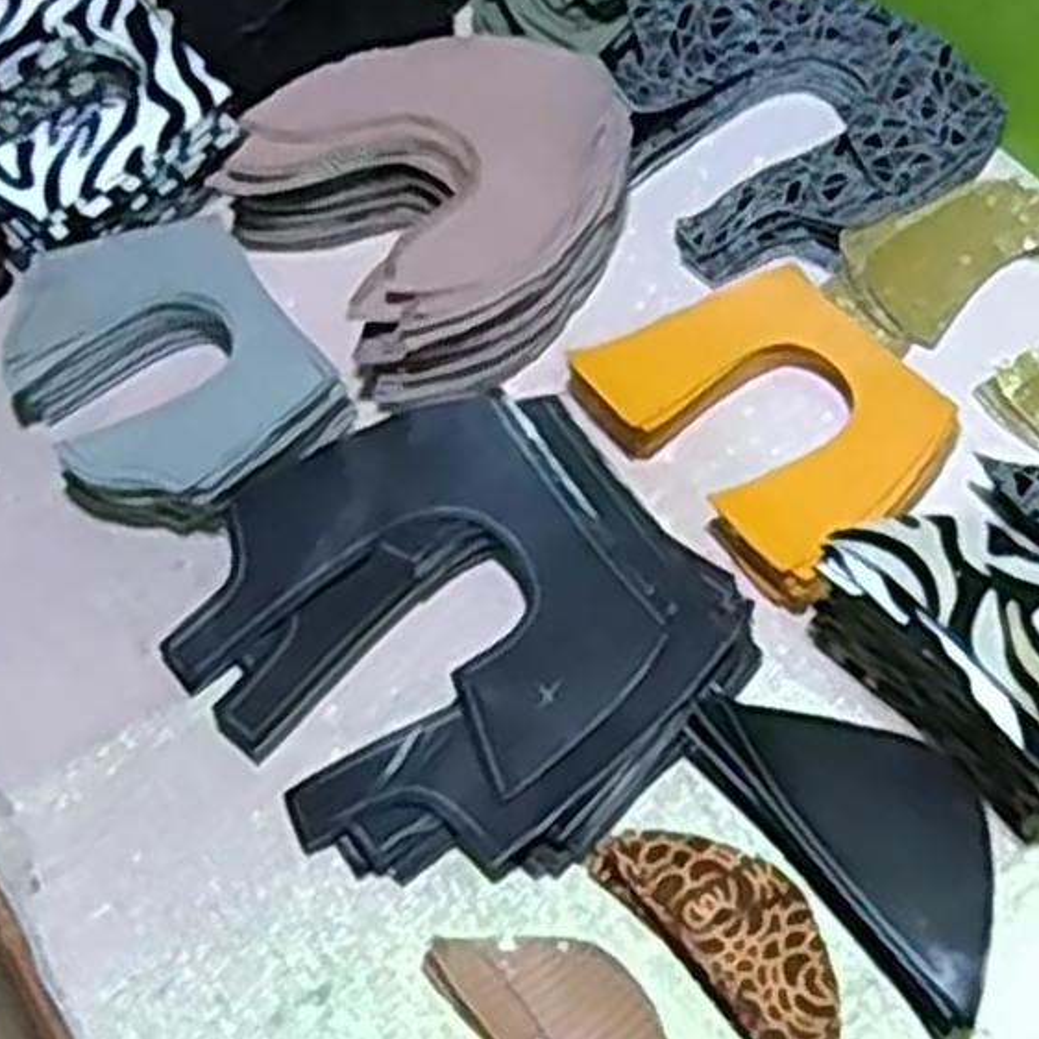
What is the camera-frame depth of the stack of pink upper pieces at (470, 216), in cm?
72.4
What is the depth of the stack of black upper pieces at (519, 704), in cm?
60.1
